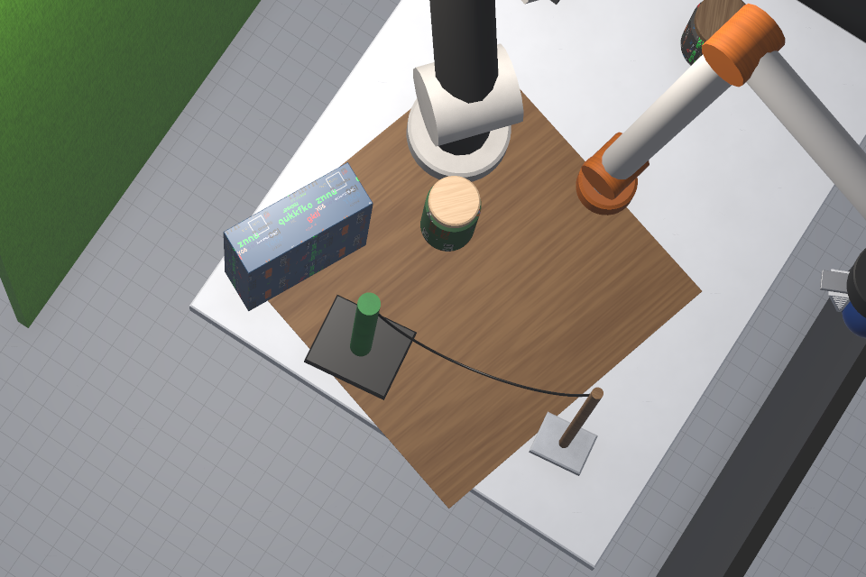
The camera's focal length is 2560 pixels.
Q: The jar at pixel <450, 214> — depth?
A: That's 3.02 meters.
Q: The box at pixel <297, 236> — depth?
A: That's 2.93 meters.
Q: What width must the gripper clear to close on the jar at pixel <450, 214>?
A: Around 0.07 meters across.
